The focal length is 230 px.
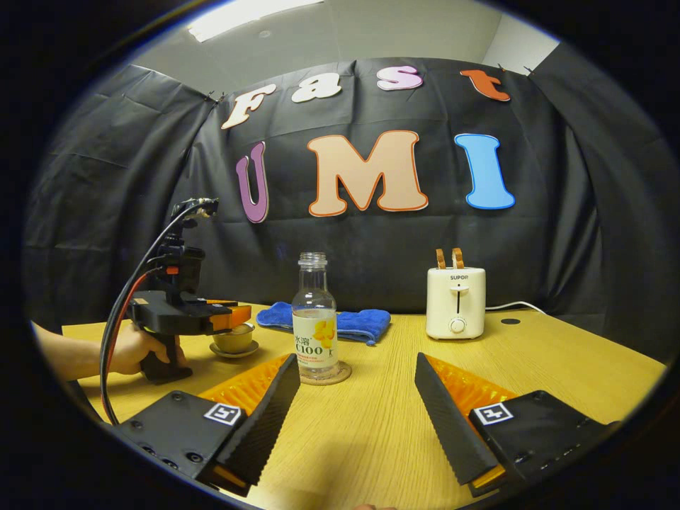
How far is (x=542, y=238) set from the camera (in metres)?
0.549

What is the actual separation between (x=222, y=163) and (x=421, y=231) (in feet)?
3.496

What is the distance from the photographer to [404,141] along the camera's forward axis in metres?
0.718

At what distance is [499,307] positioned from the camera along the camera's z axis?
62.0 centimetres

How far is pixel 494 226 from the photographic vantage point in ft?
2.040

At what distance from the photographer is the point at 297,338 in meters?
0.332

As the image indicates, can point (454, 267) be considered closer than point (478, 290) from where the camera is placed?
No

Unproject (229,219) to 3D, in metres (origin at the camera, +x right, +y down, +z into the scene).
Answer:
(-0.523, -0.192, 0.962)

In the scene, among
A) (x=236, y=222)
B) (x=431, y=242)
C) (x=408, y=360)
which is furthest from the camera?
(x=236, y=222)

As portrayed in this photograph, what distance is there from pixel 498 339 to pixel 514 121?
0.950m

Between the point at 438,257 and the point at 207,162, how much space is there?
1287 mm

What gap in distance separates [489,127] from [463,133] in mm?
130

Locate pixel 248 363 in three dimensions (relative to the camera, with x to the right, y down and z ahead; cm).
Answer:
(-19.1, 24.3, 38.0)

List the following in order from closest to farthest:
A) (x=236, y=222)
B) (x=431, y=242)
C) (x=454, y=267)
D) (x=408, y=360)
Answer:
(x=408, y=360) → (x=454, y=267) → (x=431, y=242) → (x=236, y=222)

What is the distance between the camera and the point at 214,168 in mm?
1020

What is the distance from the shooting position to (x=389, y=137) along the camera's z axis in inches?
28.98

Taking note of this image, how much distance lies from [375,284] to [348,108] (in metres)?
0.849

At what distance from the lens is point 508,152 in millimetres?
582

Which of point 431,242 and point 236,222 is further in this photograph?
point 236,222

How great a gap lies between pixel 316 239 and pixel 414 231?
35.5 cm

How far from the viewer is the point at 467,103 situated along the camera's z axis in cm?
62.9

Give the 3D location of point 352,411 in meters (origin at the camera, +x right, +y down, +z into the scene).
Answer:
(0.010, 0.237, 0.233)

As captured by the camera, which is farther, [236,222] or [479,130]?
[236,222]
